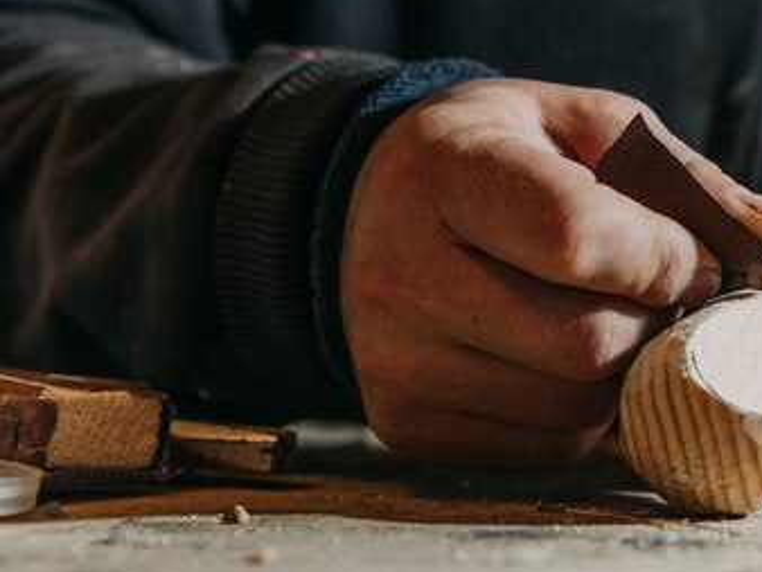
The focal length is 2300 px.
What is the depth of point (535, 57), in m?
0.825
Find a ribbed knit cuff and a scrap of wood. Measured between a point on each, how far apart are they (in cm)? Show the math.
Ribbed knit cuff: pixel (287, 226), depth ≈ 62.7 cm
Scrap of wood: pixel (231, 447), depth ≈ 59.4 cm
Offset in the image plane ≈ 5.7 cm
Depth offset = 62.7 - 59.4 = 3.3 cm
Distance = √(offset in the image plane² + depth offset²) = √(5.7² + 3.3²) = 6.6 cm
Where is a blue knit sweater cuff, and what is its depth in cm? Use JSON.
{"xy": [341, 194], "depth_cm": 62.1}
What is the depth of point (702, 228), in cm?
55.3
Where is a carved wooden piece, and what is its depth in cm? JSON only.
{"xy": [754, 363], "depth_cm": 53.1}
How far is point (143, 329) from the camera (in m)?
0.662
